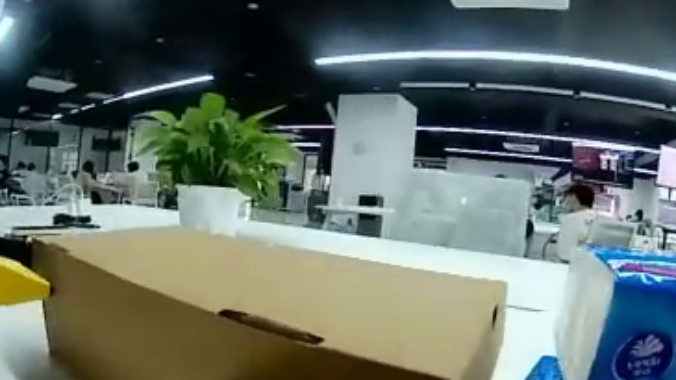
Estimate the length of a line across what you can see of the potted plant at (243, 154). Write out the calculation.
Actual size ≈ 28.4 cm
Endpoints: (172, 179), (288, 140)
Size in pixels = sqrt((288 - 172)^2 + (179 - 140)^2) = 122 px
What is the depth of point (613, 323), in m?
0.100
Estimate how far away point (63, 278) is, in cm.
18.7
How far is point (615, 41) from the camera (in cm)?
264.9
